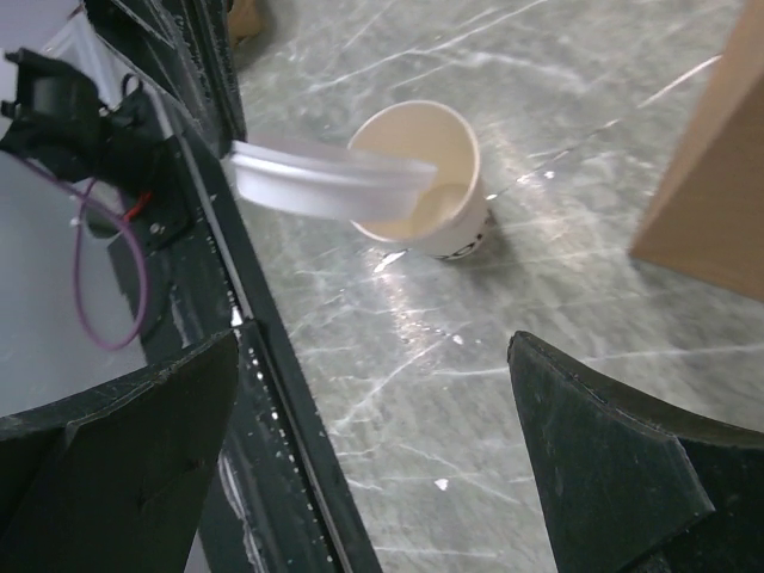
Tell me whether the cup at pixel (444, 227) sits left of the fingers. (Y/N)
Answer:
N.
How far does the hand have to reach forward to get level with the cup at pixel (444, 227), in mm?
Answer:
109 millimeters or so.
